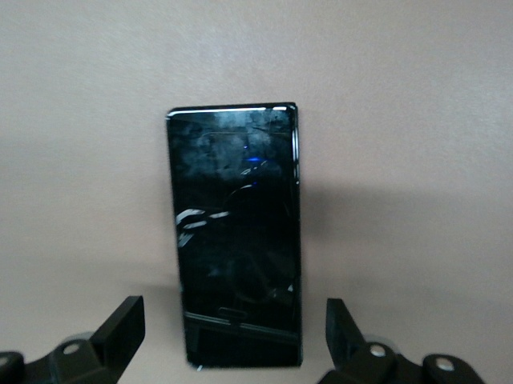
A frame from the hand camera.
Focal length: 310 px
- Let's figure out how wide the phone at 235,232 is. I need it in inches. Reply in plain English.
- That'd be about 2.7 inches.
- Work out how long the phone at 235,232 is. I need it in inches. Reply in plain English.
- Probably 6.0 inches.
